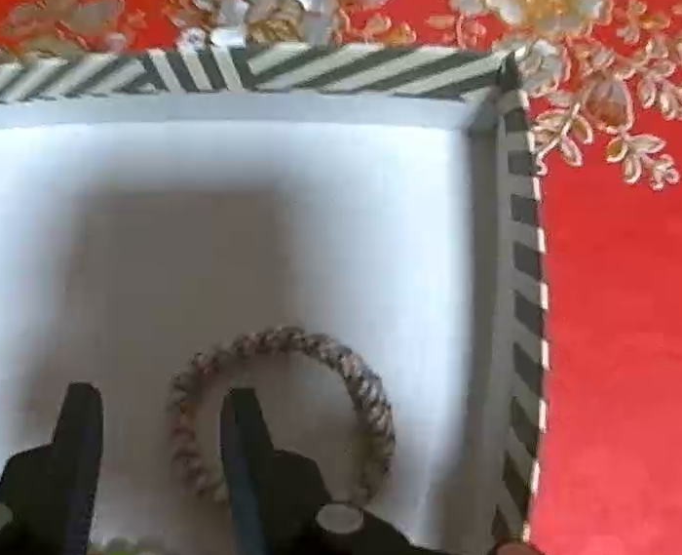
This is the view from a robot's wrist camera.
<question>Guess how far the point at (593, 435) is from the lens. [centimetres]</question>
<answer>Maybe 15.1 centimetres.</answer>
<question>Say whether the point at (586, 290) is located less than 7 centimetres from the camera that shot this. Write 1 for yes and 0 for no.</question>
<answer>0</answer>
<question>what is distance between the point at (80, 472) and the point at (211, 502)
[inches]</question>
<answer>Somewhere around 2.8 inches.</answer>
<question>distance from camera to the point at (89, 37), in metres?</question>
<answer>The camera is 0.224 metres from the point at (89, 37).</answer>
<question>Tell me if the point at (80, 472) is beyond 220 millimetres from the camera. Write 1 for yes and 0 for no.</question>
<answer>0</answer>
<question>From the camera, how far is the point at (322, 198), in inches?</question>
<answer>The depth is 7.1 inches.</answer>
